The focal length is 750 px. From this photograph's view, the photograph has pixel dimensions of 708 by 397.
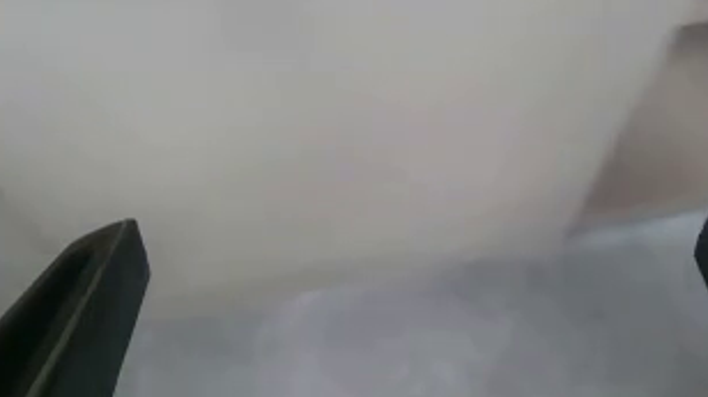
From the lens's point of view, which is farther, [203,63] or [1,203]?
[1,203]

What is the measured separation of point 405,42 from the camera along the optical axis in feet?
1.245

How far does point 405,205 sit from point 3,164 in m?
0.273

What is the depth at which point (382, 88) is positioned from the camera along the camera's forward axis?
41.2cm

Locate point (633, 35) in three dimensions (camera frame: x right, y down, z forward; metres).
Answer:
(0.155, -0.090, 0.421)

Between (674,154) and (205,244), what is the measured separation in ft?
1.435

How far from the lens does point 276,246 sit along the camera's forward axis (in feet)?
1.857

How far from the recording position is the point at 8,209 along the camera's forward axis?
1.423 ft

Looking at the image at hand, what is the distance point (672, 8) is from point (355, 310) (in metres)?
0.464

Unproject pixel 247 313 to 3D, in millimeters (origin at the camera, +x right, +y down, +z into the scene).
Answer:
(-111, 120, 770)

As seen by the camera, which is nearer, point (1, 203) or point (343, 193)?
point (1, 203)

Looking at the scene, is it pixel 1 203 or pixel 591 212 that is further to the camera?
pixel 591 212

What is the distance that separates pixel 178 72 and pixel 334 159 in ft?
0.439

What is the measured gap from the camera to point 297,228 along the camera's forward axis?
546mm

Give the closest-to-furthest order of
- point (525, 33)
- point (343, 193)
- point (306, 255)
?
point (525, 33) < point (343, 193) < point (306, 255)

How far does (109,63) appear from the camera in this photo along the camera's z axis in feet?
1.128

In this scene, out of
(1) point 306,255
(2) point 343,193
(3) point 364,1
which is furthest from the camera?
(1) point 306,255

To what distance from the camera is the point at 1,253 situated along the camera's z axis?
1.565 feet

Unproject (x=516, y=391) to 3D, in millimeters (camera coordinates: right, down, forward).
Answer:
(165, 197, 741)

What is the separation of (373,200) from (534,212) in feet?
0.528

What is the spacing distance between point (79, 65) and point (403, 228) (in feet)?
1.013

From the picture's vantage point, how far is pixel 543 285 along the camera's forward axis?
0.791 meters

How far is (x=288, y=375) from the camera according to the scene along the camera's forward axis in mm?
745
